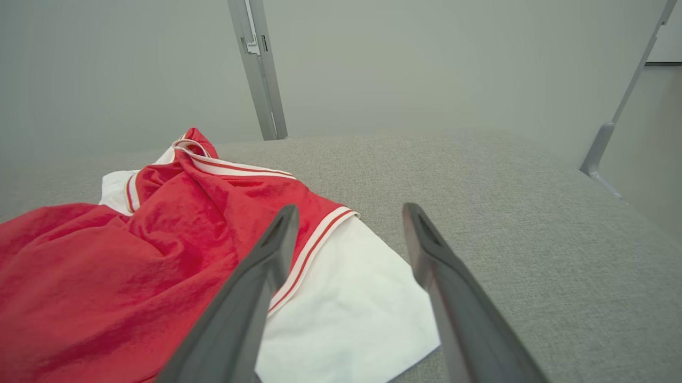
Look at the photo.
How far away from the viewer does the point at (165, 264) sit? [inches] Maybe 7.4 inches.
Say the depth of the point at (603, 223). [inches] The depth is 9.6 inches.
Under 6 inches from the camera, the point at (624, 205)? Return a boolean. false
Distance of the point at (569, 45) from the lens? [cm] About 62.4 centimeters from the camera.
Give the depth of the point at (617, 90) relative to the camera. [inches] The depth is 26.7 inches.
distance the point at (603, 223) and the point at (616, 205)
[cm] It comes to 4.7 centimeters.
